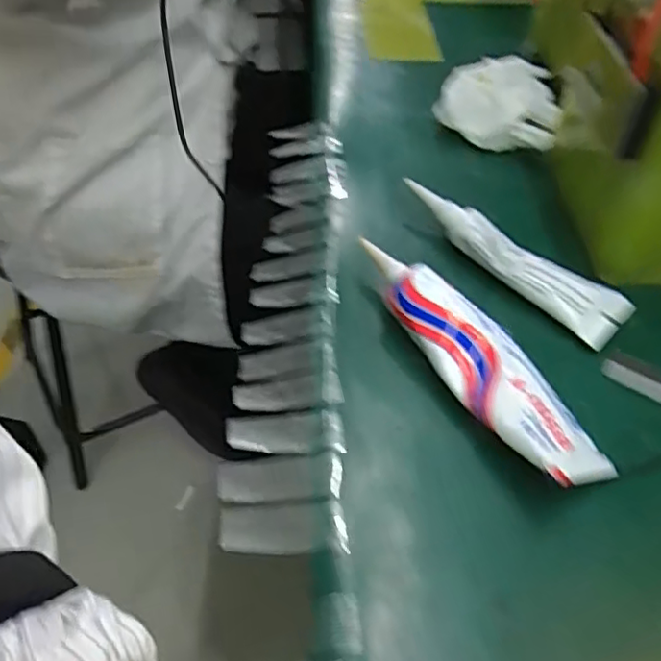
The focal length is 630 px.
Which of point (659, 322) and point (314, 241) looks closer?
point (659, 322)

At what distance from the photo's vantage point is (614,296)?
0.355m

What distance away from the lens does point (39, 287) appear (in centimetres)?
74.7

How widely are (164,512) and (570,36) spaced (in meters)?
0.879

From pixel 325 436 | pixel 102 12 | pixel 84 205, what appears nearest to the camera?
pixel 325 436

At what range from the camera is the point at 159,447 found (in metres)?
1.042

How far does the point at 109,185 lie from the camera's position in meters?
0.692

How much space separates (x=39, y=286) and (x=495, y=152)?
0.547 metres

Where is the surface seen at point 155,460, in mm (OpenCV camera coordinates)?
(-288, 214, 1037)

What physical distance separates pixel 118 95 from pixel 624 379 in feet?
1.861

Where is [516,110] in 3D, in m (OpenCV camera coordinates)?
(0.141, -0.167, 0.479)

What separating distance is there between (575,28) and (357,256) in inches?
15.47

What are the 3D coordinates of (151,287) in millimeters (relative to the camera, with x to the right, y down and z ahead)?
(-202, -48, 712)

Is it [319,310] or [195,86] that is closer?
[319,310]

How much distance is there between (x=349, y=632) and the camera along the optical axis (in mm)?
243

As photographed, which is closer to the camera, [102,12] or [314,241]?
[314,241]

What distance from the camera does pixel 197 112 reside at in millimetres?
737

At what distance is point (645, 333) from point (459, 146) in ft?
0.738

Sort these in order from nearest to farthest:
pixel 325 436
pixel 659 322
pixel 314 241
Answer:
pixel 325 436 → pixel 659 322 → pixel 314 241

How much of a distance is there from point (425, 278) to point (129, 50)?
481 mm

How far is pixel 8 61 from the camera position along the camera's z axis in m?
0.602

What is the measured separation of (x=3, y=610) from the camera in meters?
0.178

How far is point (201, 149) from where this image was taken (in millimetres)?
721
